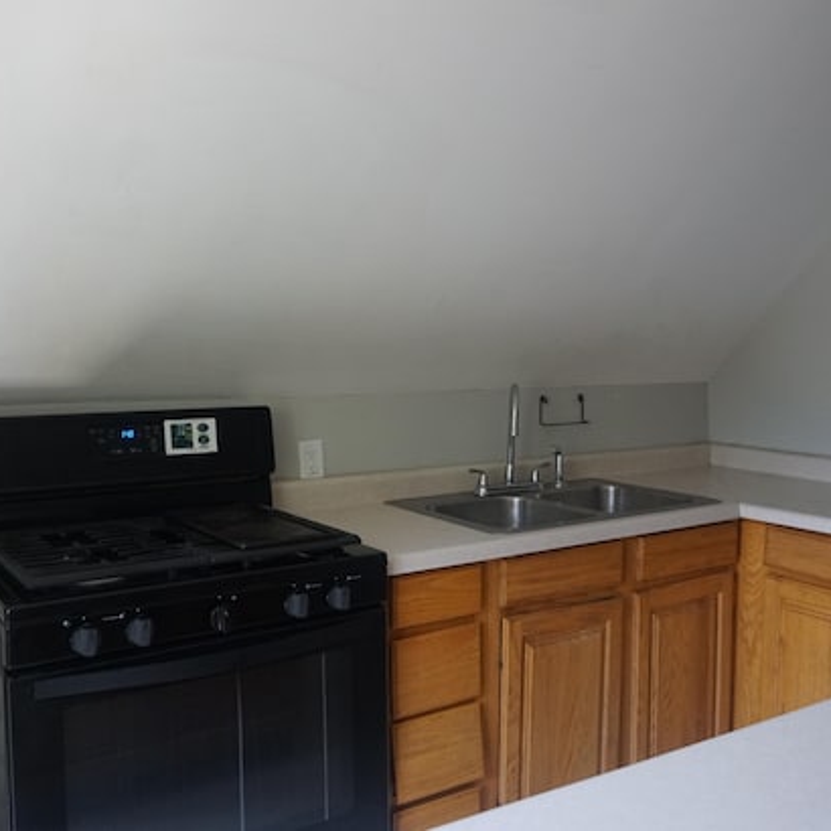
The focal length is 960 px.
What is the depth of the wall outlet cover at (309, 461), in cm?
253.3
